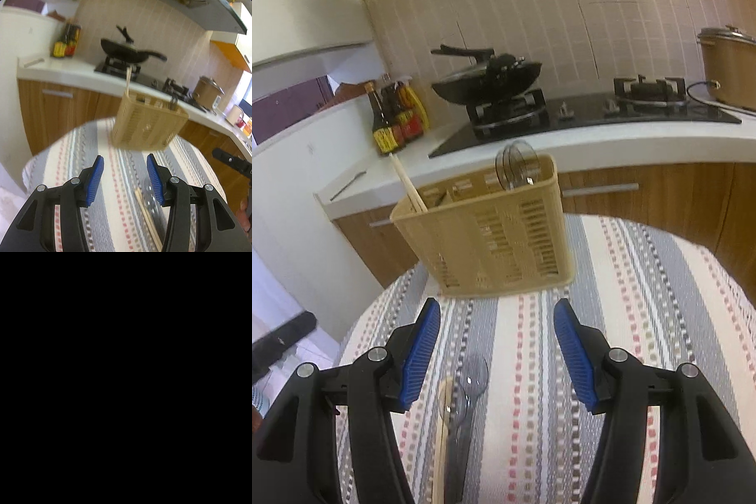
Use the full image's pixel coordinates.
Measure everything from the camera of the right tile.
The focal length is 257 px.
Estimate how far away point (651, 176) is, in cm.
38.6
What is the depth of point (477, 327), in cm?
30.1
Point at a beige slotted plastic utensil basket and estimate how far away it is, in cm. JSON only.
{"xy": [495, 239], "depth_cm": 26.7}
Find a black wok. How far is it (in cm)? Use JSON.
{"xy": [487, 83], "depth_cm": 50.3}
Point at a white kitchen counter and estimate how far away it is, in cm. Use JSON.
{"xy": [625, 139], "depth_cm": 34.7}
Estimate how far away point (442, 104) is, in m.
0.921
